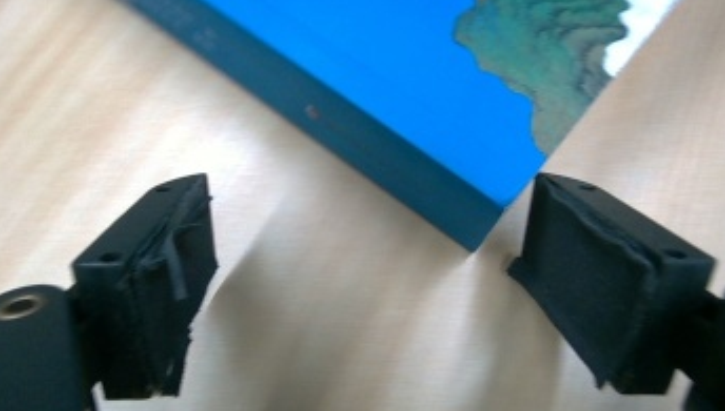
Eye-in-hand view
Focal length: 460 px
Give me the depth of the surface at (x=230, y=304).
103 millimetres
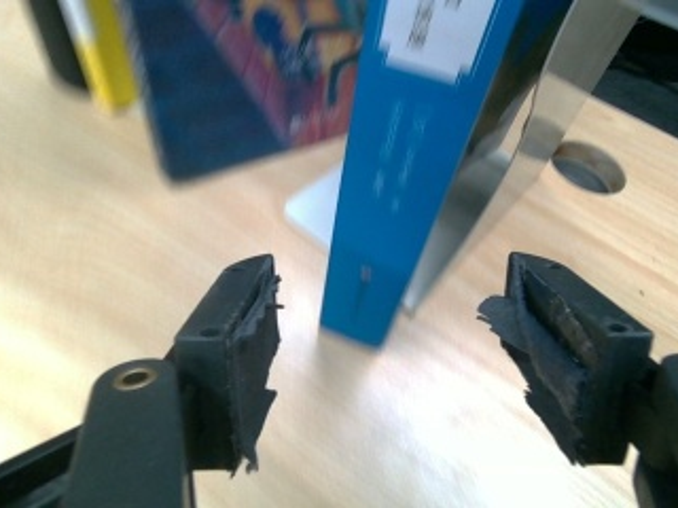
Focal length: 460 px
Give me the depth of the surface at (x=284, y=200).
233 millimetres
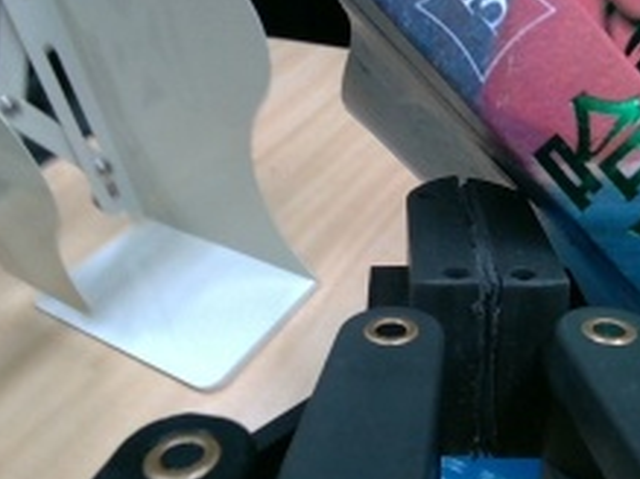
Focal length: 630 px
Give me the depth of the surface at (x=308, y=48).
604 millimetres
